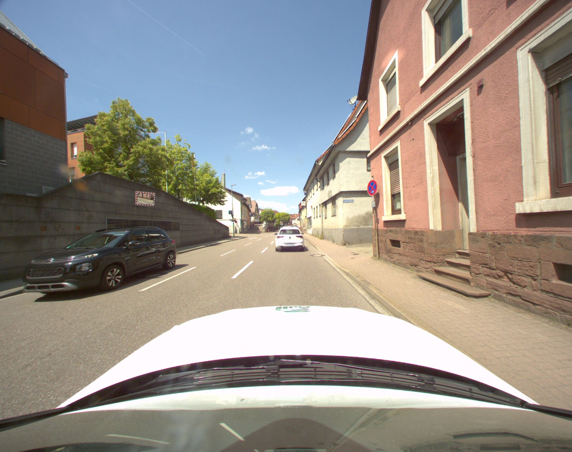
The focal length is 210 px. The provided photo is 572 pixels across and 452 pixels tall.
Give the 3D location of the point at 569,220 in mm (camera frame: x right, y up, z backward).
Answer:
(3377, 55, -2585)

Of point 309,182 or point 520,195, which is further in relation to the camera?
point 309,182

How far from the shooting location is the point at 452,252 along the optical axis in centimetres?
500

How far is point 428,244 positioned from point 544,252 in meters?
2.35

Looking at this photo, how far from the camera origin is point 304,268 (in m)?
7.60

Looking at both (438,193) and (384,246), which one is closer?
(438,193)

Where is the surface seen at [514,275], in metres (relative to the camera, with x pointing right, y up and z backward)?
(3.36, -0.76, -3.21)

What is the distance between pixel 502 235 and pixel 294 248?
945cm

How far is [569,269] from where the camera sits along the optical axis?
2696 millimetres

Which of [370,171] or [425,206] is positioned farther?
[370,171]

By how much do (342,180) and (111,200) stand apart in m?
12.6

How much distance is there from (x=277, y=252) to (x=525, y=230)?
33.9ft

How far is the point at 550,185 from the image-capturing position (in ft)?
9.61

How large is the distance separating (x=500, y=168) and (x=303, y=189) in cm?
3251

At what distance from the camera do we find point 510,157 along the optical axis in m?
3.22

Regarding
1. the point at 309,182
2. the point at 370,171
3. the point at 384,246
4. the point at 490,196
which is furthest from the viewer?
the point at 309,182

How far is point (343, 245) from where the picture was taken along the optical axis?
13251 millimetres

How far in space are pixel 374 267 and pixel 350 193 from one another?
7.45 meters

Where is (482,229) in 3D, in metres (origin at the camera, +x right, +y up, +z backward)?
(3.36, -0.08, -3.73)

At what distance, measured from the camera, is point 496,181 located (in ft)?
11.3

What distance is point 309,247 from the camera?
48.6ft

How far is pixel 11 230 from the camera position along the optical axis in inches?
271

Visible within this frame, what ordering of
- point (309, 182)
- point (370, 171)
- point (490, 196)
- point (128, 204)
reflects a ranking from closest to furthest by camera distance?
point (490, 196)
point (370, 171)
point (128, 204)
point (309, 182)
